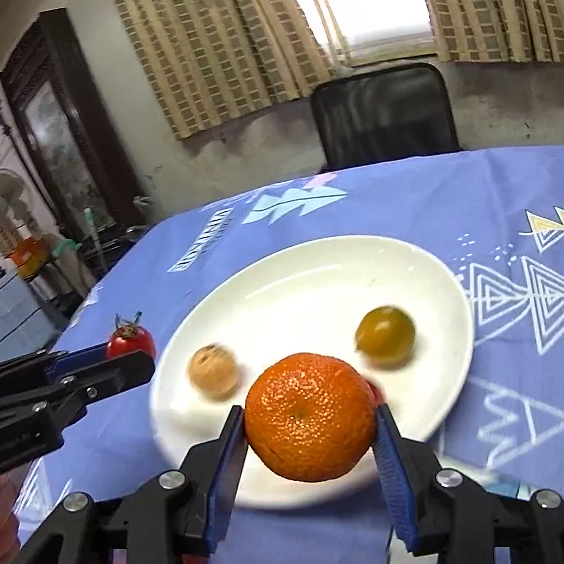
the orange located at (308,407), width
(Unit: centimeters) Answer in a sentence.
To grasp the orange located at (308,407), the gripper must open about 4.1 centimeters.
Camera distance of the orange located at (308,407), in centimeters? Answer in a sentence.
The range from the camera to the orange located at (308,407) is 10.2 centimeters.
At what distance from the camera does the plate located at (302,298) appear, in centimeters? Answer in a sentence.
The camera is separated from the plate located at (302,298) by 32.7 centimeters.
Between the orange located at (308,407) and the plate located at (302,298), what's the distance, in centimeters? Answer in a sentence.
Measured point to point, the orange located at (308,407) and the plate located at (302,298) are 23.1 centimeters apart.
